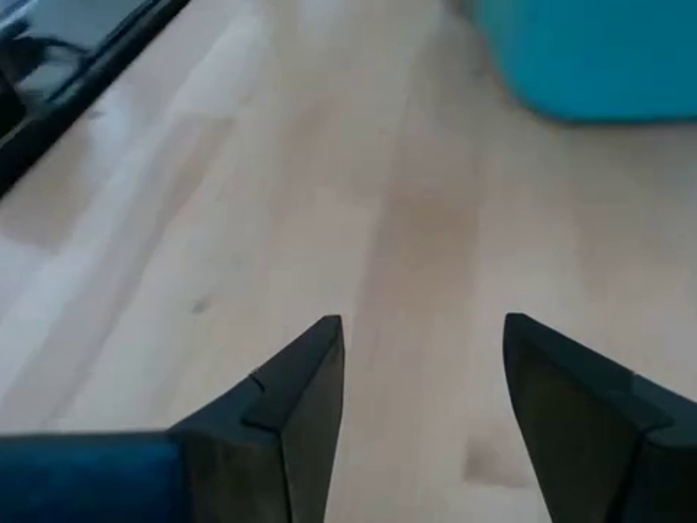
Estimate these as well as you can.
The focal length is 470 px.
Q: How far does the camera sit from point (254, 361)? [m] Number only.
A: 0.181
Q: How far does the camera sit from point (228, 227)? [m] Number only.
A: 0.227
Q: How far does the camera sit from point (349, 153)? [m] Number only.
A: 0.263
Q: How far does the camera sit from point (87, 128)? [m] Number only.
A: 0.282
